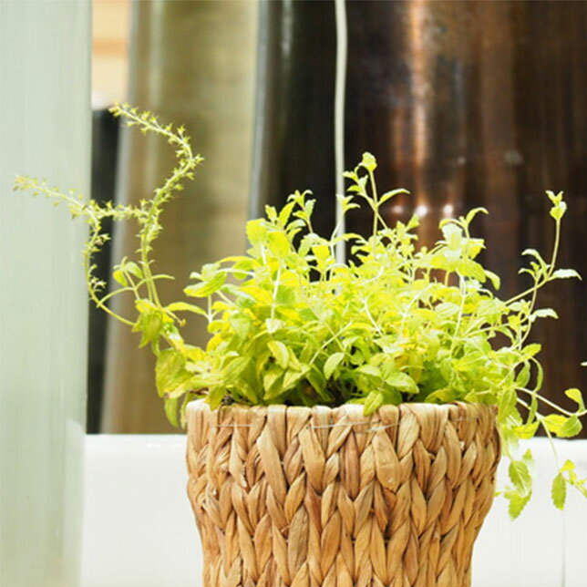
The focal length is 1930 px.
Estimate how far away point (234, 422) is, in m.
0.987
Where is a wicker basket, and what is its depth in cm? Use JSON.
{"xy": [340, 532], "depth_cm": 97.0}
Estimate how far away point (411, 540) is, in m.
0.980
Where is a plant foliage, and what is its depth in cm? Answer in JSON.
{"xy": [344, 314], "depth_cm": 101.0}
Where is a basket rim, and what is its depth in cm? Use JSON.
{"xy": [353, 406], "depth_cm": 97.4}
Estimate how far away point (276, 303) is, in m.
0.995
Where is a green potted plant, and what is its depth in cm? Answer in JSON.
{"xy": [340, 420], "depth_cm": 97.1}
